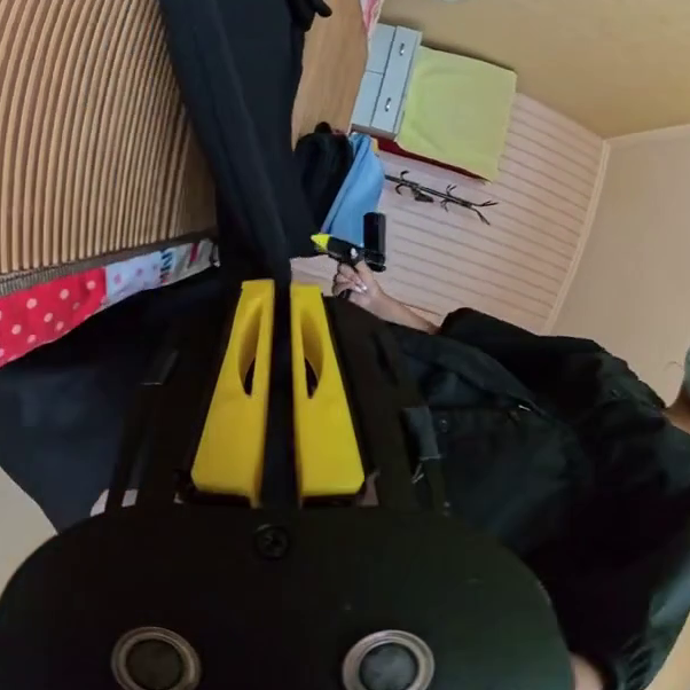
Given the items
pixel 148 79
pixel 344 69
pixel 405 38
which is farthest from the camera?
pixel 405 38

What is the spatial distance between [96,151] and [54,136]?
0.038 metres

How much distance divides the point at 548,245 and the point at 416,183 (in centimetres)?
143.6

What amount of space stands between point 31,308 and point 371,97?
2.435 metres

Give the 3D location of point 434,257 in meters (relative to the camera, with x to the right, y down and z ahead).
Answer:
(0.805, -0.740, 2.721)

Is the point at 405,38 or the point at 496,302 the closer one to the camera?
the point at 405,38

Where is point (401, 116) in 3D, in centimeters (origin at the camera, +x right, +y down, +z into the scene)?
(46.6, -157.9, 190.5)

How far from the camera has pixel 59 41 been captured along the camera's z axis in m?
0.072

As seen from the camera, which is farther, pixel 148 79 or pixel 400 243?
pixel 400 243

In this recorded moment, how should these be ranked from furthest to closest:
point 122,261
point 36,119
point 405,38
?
1. point 405,38
2. point 122,261
3. point 36,119

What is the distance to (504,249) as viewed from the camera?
2690 mm

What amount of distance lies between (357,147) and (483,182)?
227.9 centimetres

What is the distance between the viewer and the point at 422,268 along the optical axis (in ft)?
9.089

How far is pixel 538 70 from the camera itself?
165.3 centimetres

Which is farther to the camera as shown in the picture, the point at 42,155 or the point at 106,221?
the point at 106,221

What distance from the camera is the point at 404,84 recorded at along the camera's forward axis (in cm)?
180.2

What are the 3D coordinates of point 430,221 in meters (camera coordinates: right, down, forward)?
(0.753, -1.013, 2.575)

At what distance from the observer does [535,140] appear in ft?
7.475

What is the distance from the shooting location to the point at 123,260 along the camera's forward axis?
0.219 metres

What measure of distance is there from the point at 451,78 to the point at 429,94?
237 millimetres

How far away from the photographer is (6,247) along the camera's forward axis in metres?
0.108

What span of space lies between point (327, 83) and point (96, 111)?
78.3 cm

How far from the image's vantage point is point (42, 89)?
8.3 centimetres
